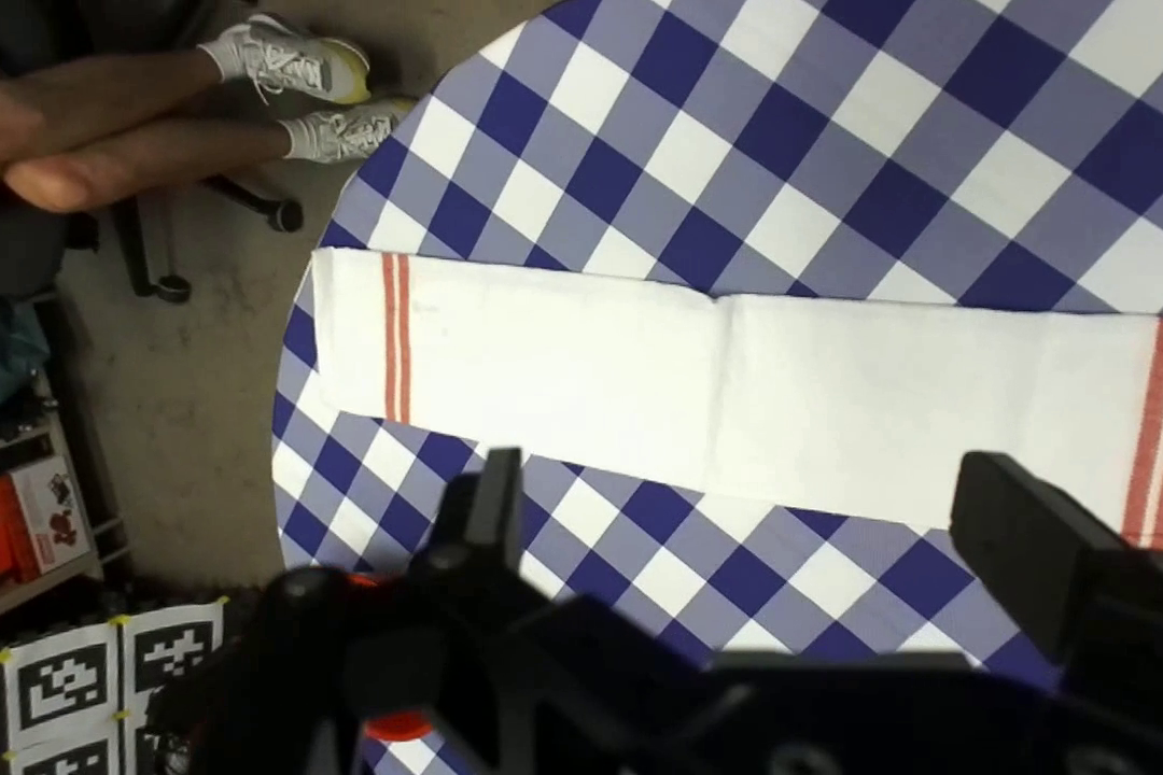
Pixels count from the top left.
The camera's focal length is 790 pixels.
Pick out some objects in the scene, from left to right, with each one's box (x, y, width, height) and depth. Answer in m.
red white box: [9, 455, 83, 119], 2.003 m
white sneaker: [208, 13, 162, 91], 1.230 m
white sneaker: [280, 98, 136, 66], 1.374 m

